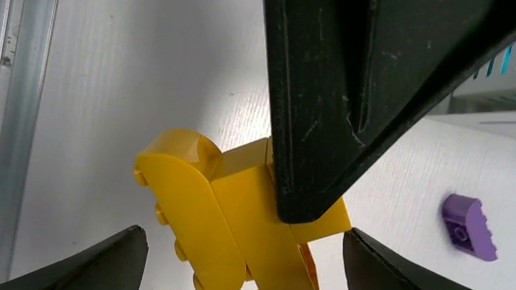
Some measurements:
- Would pushing the purple lego @ [468, 227] toward the yellow-orange lego @ [232, 231] send it rightward in this image?
- no
- If the purple lego @ [468, 227] slides left in the image, does the sideways gap between it and the yellow-orange lego @ [232, 231] get smaller?
- yes
- Would you need to add to the white container @ [515, 79]'s x-coordinate to reach the centre's x?
- no
